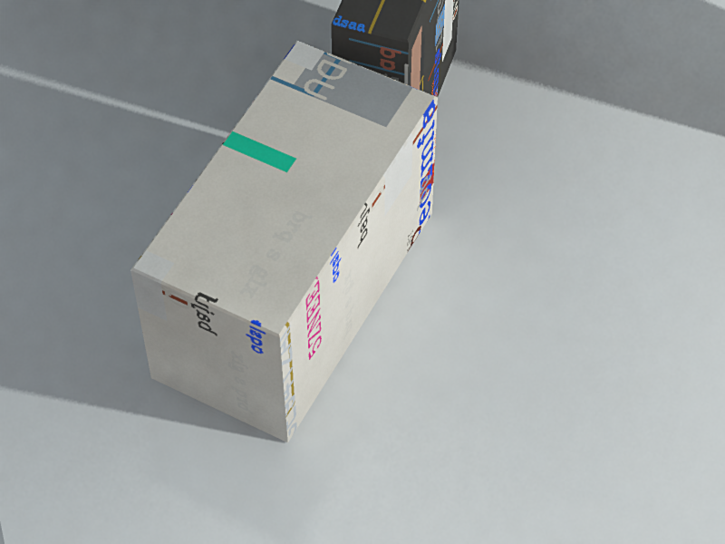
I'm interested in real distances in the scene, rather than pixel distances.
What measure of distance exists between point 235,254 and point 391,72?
0.11 meters

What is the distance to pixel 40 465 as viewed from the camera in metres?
0.69

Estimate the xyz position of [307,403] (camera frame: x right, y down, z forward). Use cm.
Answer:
(-2.1, 5.0, 70.1)

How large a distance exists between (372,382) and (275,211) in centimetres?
8.8

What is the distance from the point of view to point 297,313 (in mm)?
643

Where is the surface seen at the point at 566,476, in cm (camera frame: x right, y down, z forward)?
(7.6, 7.6, 69.0)

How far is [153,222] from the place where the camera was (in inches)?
29.76

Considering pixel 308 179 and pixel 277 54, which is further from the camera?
pixel 277 54

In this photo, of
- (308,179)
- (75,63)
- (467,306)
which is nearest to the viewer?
(308,179)

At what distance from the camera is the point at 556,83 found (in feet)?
2.61

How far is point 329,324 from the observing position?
684 millimetres

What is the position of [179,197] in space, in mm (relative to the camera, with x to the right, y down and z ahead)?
(-75, -31, 763)

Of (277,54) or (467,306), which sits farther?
(277,54)

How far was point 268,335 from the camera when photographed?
0.64 metres

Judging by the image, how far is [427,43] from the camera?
28.85 inches

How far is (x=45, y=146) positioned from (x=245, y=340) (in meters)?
0.17

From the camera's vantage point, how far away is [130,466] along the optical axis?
69.3cm

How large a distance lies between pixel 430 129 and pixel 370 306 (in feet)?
0.25

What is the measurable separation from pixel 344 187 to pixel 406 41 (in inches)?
2.57

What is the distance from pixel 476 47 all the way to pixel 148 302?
0.22 metres

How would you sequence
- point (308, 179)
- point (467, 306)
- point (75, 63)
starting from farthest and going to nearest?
point (75, 63)
point (467, 306)
point (308, 179)

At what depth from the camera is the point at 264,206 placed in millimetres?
666
